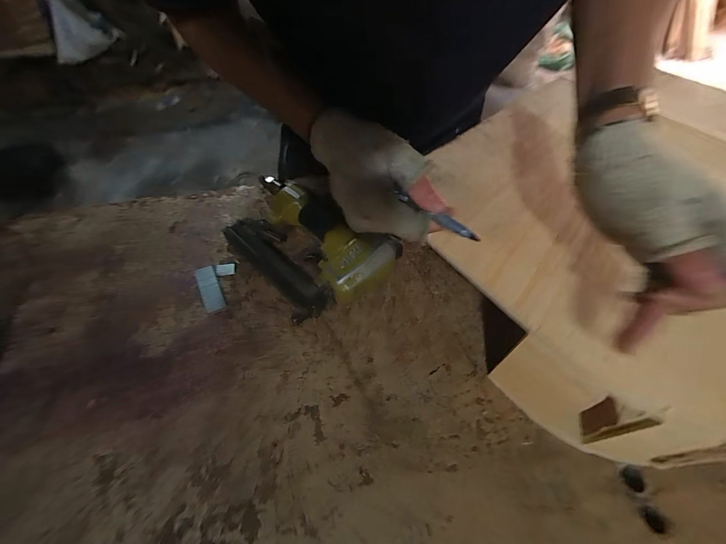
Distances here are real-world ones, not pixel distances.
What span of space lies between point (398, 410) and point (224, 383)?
190 millimetres

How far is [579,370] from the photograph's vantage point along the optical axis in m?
0.254

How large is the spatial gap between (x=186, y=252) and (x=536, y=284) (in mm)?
430

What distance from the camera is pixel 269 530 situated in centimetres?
27.7

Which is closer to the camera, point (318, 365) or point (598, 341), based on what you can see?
point (598, 341)

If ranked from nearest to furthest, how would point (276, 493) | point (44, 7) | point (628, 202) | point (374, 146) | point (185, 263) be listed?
1. point (628, 202)
2. point (374, 146)
3. point (276, 493)
4. point (185, 263)
5. point (44, 7)

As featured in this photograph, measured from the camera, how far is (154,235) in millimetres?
459

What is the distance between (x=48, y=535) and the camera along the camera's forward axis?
0.877 ft

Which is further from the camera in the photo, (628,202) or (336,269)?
(336,269)

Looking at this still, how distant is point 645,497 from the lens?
30.6 centimetres

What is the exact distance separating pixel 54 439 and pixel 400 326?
0.369 meters

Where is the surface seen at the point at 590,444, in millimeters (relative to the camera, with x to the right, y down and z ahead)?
(219, 166, 308)

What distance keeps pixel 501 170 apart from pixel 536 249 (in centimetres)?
12.5

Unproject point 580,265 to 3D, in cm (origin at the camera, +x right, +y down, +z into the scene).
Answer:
(21.2, -0.6, 31.1)

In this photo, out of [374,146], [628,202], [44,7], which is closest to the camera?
[628,202]

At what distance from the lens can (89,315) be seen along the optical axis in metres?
0.379

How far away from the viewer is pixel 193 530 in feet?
0.894

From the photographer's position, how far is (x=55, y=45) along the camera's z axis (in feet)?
4.224

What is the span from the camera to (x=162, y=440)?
0.311m

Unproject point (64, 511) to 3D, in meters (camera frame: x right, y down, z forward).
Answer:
(-0.258, 0.207, 0.278)

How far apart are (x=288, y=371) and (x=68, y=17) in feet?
6.024

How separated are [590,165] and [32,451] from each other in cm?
54.5

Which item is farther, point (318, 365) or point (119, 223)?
point (119, 223)
